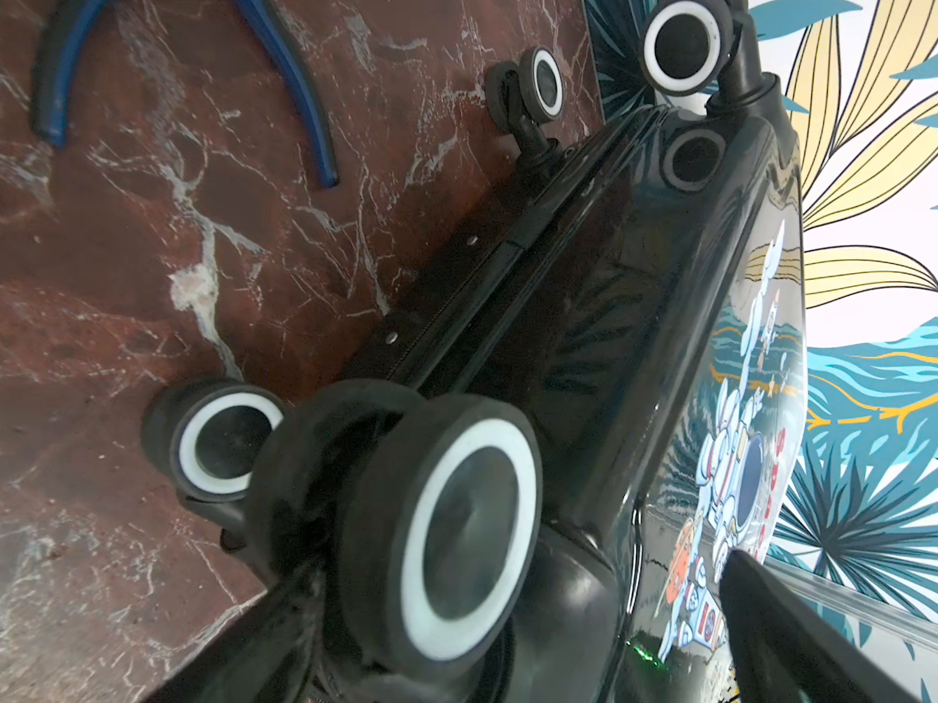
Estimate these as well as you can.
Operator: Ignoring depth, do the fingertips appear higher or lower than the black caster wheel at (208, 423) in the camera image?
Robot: lower
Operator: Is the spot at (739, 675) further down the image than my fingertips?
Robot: yes
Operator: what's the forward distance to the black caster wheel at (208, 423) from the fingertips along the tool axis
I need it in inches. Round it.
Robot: 4 in
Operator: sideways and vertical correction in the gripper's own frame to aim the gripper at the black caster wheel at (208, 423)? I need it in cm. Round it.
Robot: left: 15 cm, down: 3 cm
